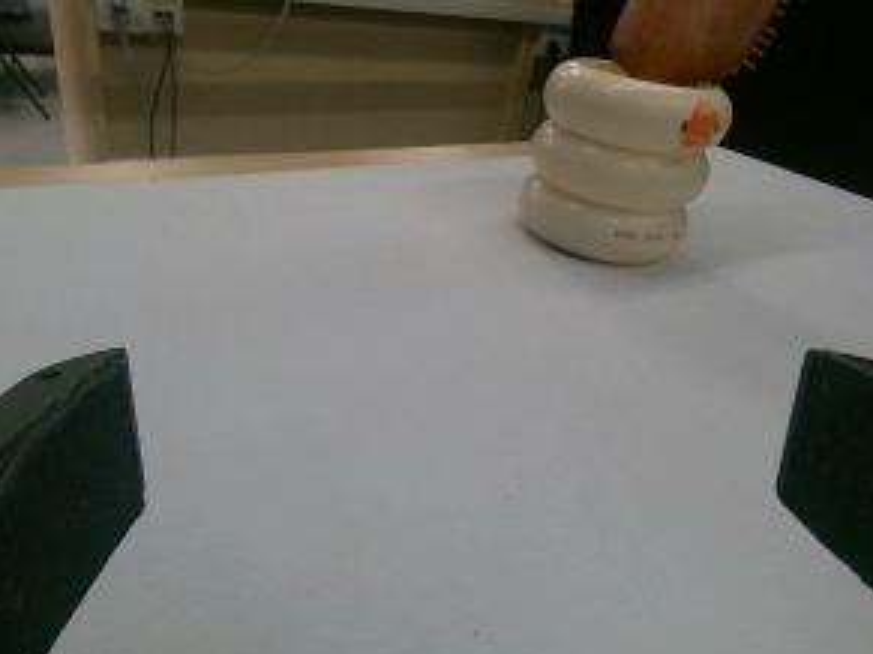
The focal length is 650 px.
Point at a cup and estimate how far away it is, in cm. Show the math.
Pixel: (625, 163)
Edges: (597, 258), (644, 78)
Apparent span = √((644 - 597)² + (258 - 78)²) = 186 px
Actual span ≈ 9.6 cm
Depth = focal length · actual span / apparent span = 650 · 9.6 / 186 = 33.5 cm
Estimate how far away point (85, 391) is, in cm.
7.8
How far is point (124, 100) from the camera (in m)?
1.434
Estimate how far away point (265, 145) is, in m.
1.663
